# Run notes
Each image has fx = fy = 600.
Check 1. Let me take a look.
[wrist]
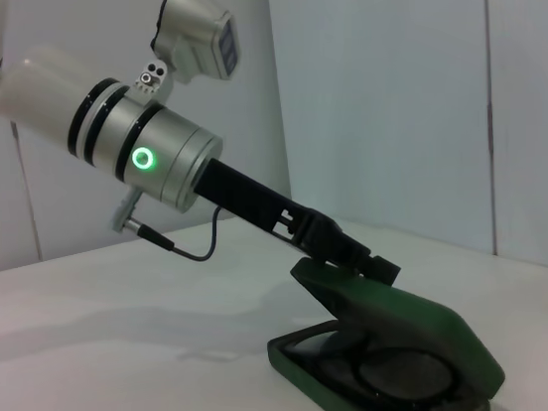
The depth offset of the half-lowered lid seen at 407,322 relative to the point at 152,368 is -0.12 metres.
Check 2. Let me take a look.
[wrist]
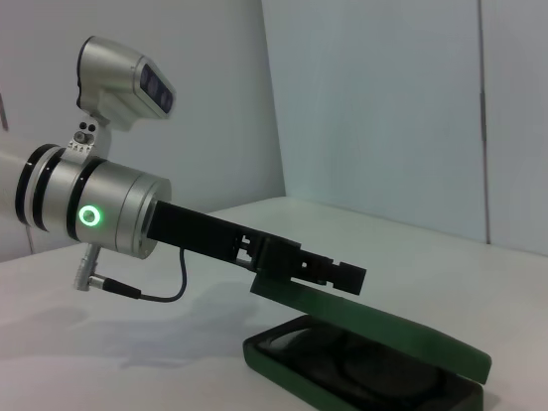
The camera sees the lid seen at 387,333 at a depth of 0.36 metres.
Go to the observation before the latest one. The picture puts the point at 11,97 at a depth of 0.37 metres.
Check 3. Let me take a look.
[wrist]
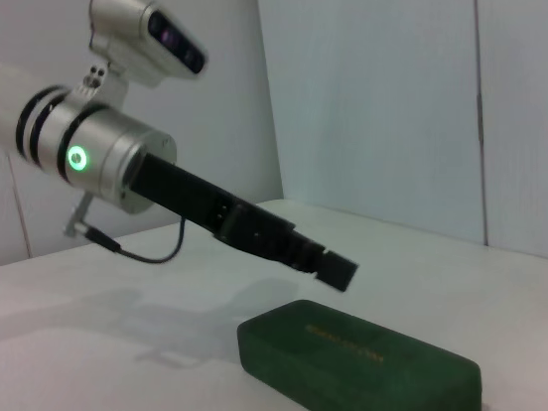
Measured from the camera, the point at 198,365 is 0.46 metres away.
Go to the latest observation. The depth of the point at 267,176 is 0.98 metres.
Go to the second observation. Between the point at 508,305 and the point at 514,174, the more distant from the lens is the point at 514,174.
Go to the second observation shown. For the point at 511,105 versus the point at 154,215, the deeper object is the point at 511,105.
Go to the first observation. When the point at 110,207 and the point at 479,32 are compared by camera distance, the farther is the point at 110,207.
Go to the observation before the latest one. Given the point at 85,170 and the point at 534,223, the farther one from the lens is the point at 534,223.
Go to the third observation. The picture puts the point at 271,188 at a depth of 0.99 metres.
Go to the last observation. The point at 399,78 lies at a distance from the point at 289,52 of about 0.23 metres.
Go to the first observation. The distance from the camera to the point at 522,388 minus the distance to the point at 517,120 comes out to -0.18 metres.
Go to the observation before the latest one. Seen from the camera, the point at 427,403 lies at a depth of 0.35 metres.
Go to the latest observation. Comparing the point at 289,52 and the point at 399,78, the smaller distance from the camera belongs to the point at 399,78.
